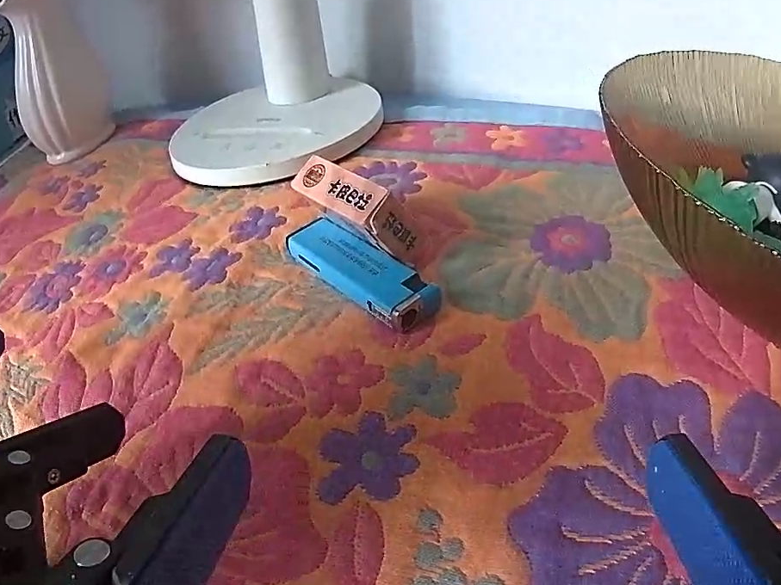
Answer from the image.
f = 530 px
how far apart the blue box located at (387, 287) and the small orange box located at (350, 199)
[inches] Approximately 1.6 in.
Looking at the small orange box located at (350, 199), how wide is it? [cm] Approximately 2.2 cm.
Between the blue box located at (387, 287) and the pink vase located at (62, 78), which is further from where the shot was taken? The pink vase.
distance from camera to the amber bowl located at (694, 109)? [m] Approximately 0.284 m.
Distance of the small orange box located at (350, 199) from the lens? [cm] Approximately 21.4 cm.
